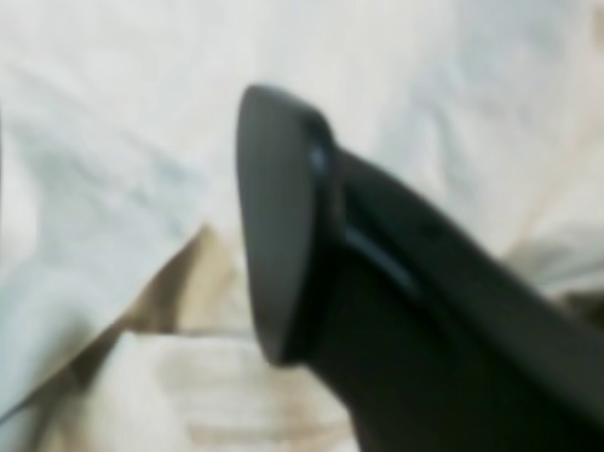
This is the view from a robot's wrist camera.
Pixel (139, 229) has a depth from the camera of 187 mm.
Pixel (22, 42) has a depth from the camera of 178 mm.
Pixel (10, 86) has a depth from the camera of 177 mm.
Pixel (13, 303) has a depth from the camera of 176 mm.
